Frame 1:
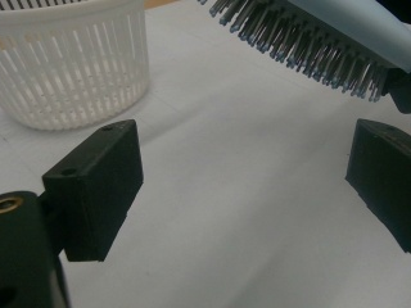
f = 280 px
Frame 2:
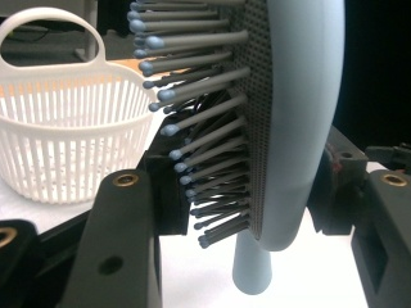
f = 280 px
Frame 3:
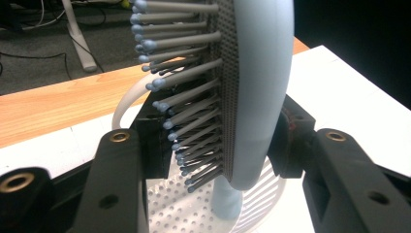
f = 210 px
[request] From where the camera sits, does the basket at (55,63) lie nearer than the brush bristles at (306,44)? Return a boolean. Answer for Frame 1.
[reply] false
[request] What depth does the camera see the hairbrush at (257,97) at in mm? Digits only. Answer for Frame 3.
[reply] 69
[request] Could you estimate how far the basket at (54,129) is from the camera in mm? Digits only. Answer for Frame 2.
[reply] 202
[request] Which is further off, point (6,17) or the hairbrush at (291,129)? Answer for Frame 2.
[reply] point (6,17)
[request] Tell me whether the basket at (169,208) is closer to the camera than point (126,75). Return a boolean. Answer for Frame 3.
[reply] true
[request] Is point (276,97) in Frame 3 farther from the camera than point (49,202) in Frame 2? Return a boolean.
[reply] false
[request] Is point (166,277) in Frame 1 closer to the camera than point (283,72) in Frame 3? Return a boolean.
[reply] false
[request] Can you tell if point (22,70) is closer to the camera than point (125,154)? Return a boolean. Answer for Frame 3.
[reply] false
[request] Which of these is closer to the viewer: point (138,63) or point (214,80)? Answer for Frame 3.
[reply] point (214,80)
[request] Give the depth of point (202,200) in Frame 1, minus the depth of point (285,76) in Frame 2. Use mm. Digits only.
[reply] 131
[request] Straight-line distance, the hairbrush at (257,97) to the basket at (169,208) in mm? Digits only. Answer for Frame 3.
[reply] 177
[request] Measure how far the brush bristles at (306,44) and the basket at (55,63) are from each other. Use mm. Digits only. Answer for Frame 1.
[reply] 162
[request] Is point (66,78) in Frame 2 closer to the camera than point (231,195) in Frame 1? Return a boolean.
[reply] false
